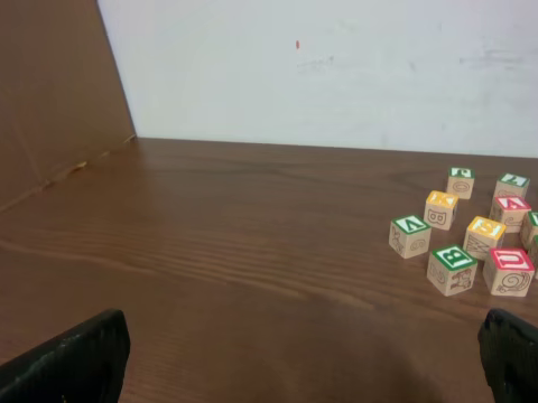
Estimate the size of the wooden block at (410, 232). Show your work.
True size ~ 4.3 cm
Endpoints: (410, 215), (410, 256)
Apparent size = 256 - 215 = 41 px
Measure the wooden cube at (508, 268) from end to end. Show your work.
True size ~ 4.1 cm
Endpoints: (508, 249), (508, 296)
Apparent size = 296 - 249 = 47 px
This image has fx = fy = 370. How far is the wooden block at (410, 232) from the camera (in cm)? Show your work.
Depth = focal length * true size / apparent size = 370 * 4.3 / 41 = 38.8 cm
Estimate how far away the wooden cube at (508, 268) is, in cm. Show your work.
Depth = focal length * true size / apparent size = 370 * 4.1 / 47 = 32.3 cm
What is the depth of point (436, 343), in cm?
28.3
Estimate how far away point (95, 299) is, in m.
0.345
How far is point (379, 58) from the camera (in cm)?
54.5
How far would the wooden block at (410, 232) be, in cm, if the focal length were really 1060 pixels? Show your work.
Depth = focal length * true size / apparent size = 1060 * 4.3 / 41 = 111.2 cm
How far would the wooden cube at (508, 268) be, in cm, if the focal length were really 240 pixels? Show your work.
Depth = focal length * true size / apparent size = 240 * 4.1 / 47 = 20.9 cm
